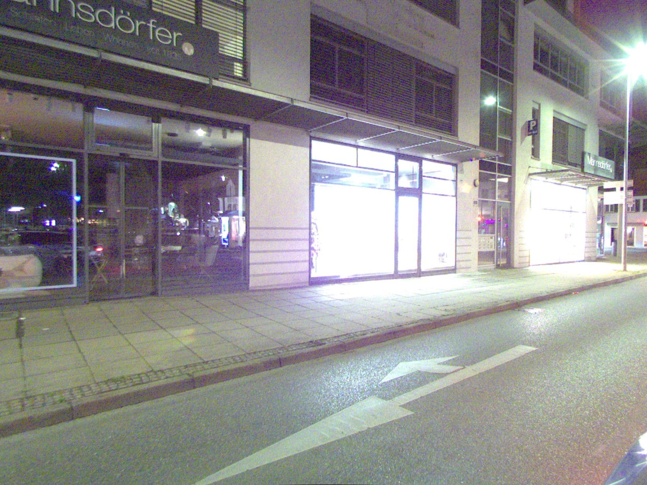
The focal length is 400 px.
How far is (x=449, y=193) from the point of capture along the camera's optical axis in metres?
13.1

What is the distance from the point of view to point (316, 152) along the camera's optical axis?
39.1 ft

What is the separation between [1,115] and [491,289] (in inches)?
445

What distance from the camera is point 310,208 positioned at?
31.6ft

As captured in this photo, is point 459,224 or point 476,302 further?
point 459,224

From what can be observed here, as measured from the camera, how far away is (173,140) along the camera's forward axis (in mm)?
10417

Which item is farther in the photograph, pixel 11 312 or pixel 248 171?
pixel 248 171

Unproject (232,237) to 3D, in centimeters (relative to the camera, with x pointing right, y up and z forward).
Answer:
(-262, 16, 1160)

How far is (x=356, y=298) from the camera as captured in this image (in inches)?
320

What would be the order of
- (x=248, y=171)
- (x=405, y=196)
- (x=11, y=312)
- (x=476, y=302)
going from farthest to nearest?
(x=405, y=196) > (x=248, y=171) > (x=476, y=302) > (x=11, y=312)

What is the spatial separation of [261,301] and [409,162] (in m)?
8.23

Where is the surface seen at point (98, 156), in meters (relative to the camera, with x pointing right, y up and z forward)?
(-3.97, 1.46, 7.12)

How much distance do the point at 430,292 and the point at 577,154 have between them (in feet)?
50.2

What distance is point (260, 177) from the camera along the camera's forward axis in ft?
29.0

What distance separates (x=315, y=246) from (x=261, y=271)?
1.84m

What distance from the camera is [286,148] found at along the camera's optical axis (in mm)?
9237

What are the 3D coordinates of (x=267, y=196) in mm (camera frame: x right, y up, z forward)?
(-1262, 985, 8974)

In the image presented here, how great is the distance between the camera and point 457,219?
1310 cm

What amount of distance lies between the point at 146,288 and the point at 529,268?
12.8m

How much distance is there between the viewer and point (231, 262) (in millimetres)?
10213

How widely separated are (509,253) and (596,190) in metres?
8.91

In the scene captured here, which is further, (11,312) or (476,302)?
(476,302)

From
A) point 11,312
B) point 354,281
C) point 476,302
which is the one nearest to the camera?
point 11,312
